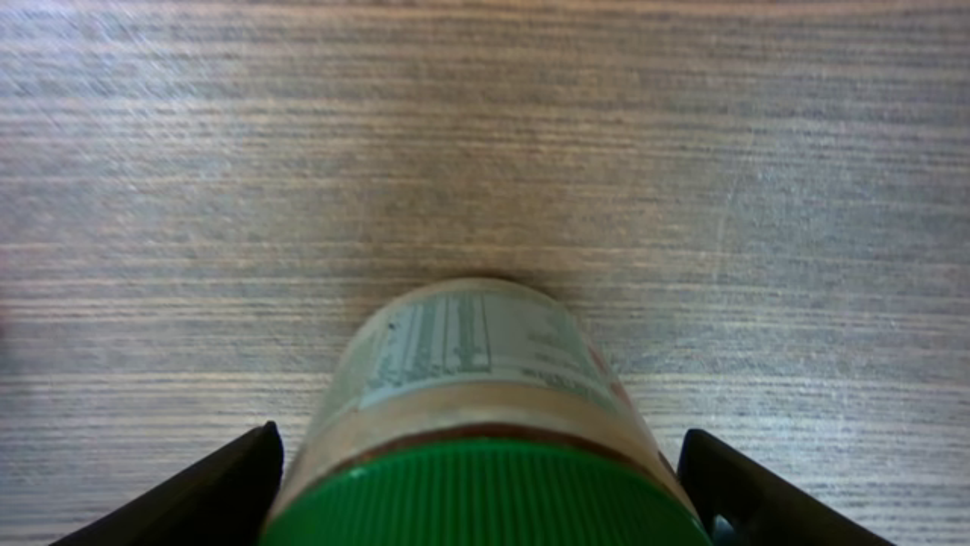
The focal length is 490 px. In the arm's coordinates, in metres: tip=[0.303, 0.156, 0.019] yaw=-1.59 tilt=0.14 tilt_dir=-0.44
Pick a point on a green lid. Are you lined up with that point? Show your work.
Green lid: pixel (463, 492)
Going straight down, the gripper lands at: (473, 372)
Offset right in the picture ≈ -0.003 m
Offset up in the picture ≈ 0.017 m (as if seen from straight overhead; perspective puts the point's pixel below the landing spot)
Picture right, in the arm's axes = (cos(yaw), sin(yaw)) = (cos(-1.59), sin(-1.59)) = (-0.019, -1.000)
Picture up, in the arm's axes = (-sin(yaw), cos(yaw)) = (1.000, -0.019)
Move = offset right * picture right + offset up * picture up = -0.003 * (-0.019, -1.000) + 0.017 * (1.000, -0.019) = (0.017, 0.003) m
Goal = tip + move = (0.303, 0.156) + (0.017, 0.003) = (0.320, 0.159) m
Length of the move = sqrt(0.017^2 + 0.003^2) = 0.017 m
Lined up (within 0.02 m)? 0.017 < 0.02, so yes
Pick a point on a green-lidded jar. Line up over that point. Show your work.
Green-lidded jar: pixel (479, 445)
Going straight down, the gripper lands at: (473, 372)
Offset right in the picture ≈ -0.001 m
Offset up in the picture ≈ 0.020 m (as if seen from straight overhead; perspective puts the point's pixel below the landing spot)
Picture right, in the arm's axes = (cos(yaw), sin(yaw)) = (cos(-1.59), sin(-1.59)) = (-0.019, -1.000)
Picture up, in the arm's axes = (-sin(yaw), cos(yaw)) = (1.000, -0.019)
Move = offset right * picture right + offset up * picture up = -0.001 * (-0.019, -1.000) + 0.020 * (1.000, -0.019) = (0.020, 0.001) m
Goal = tip + move = (0.303, 0.156) + (0.020, 0.001) = (0.323, 0.157) m
Length of the move = sqrt(0.020^2 + 0.001^2) = 0.02002 m
Already lined up (within 0.02 m)? 0.02002 >= 0.02, so no
